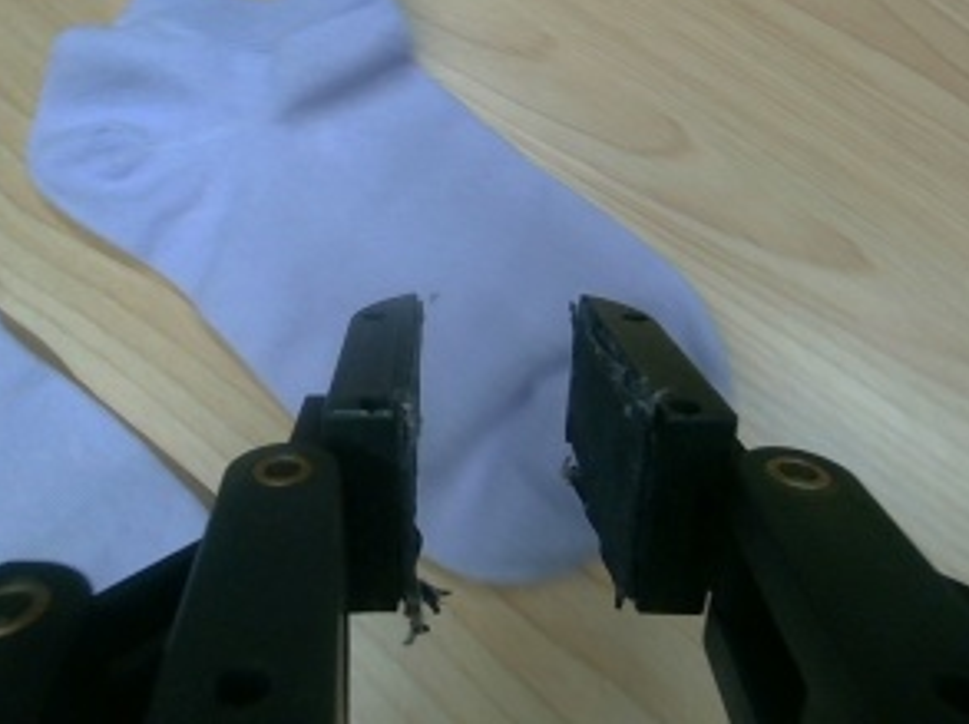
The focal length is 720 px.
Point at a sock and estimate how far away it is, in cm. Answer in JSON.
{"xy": [252, 143], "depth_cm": 18.1}
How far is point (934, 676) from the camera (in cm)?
4.7
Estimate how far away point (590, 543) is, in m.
0.156
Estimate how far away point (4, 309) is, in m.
0.174
